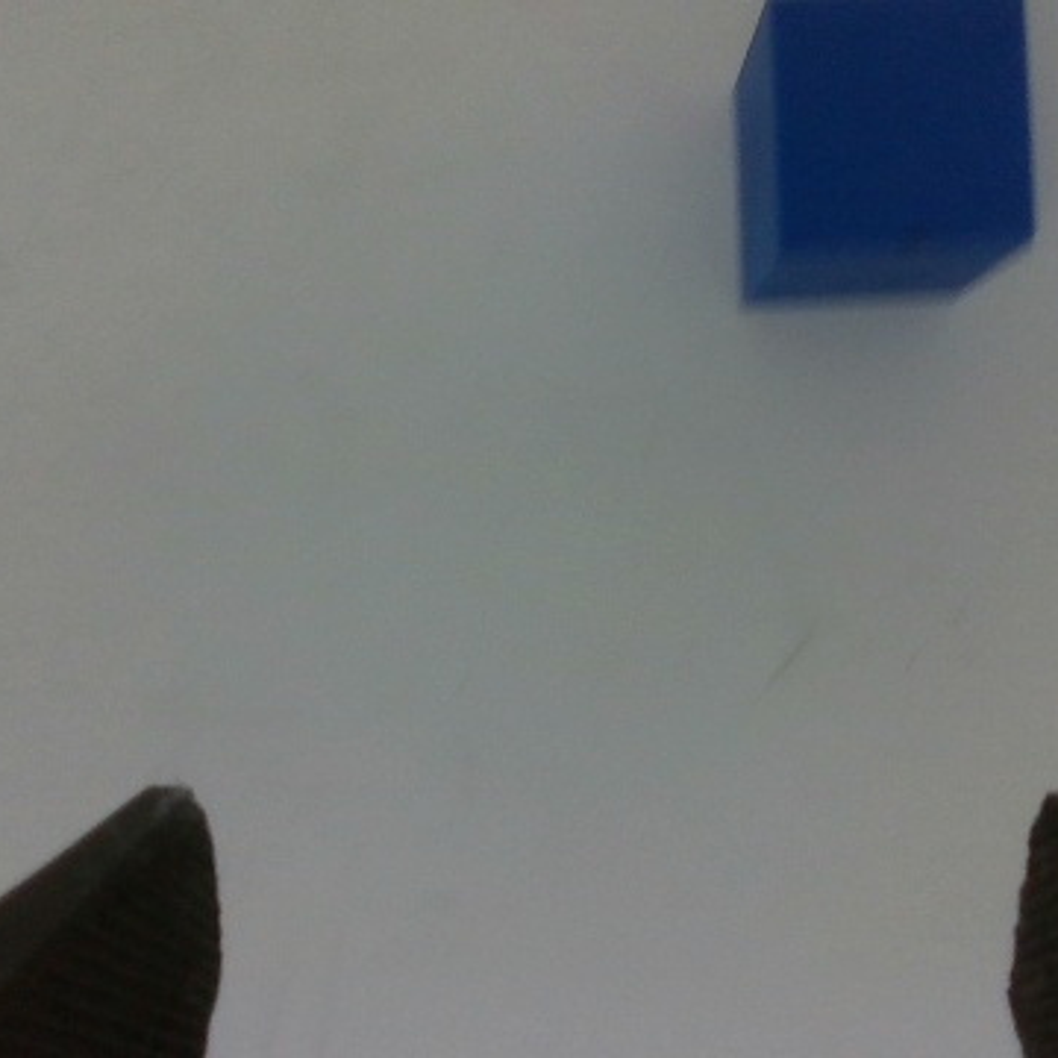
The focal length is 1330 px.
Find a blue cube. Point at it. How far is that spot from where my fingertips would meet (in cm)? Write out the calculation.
Where the fingertips would meet: pixel (624, 880), depth ~ 11.9 cm
Blue cube: pixel (880, 101), depth ~ 26.0 cm
Forward = object depth - fingertip depth = 26.0 - 11.9 = 14.1 cm
Right of the fingertips ~ 5.8 cm
Down from the fingertips ~ -11.4 cm
Straight-line distance = sqrt(forward**2 + right**2 + down**2) = sqrt(14.1**2 + 5.8**2 + (-11.4)**2) = 19.0 cm
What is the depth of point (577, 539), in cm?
30.9
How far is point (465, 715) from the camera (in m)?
0.308
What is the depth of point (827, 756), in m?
0.309
